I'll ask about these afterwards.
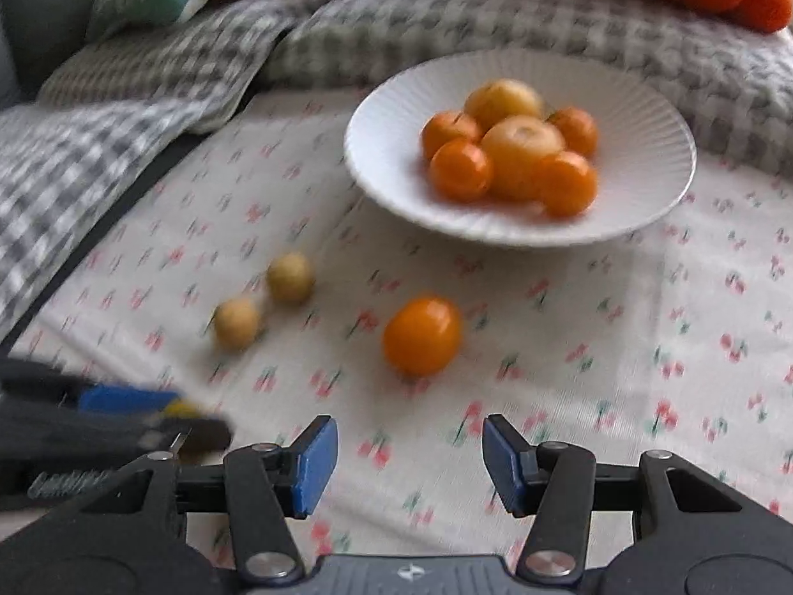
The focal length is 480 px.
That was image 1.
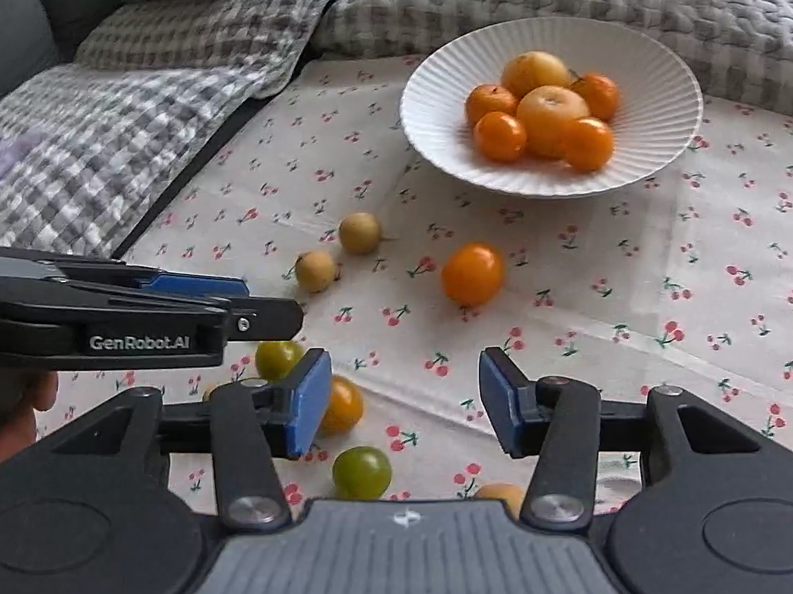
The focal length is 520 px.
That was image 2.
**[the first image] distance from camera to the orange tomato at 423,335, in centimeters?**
20.4 centimetres

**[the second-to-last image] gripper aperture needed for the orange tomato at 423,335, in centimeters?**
3.9 centimetres

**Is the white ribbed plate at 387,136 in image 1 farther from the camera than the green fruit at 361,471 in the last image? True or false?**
true

